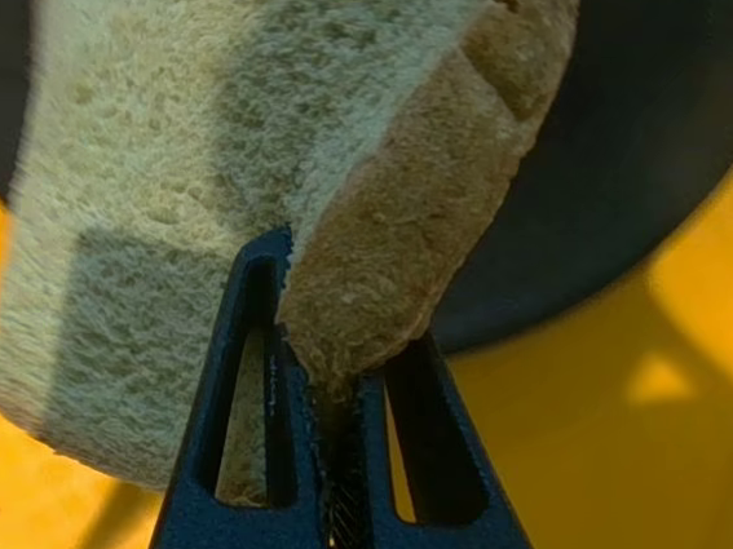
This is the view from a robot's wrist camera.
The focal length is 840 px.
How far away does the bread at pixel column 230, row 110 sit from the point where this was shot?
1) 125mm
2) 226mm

1

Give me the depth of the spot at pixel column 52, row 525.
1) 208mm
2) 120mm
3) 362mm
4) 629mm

1

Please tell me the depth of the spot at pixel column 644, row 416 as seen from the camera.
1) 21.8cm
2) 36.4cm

1

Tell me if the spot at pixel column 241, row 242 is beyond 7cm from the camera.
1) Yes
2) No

1

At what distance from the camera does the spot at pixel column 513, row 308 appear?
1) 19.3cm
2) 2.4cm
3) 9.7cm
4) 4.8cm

1

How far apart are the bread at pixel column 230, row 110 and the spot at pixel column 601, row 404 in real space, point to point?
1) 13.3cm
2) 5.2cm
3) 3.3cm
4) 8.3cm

1

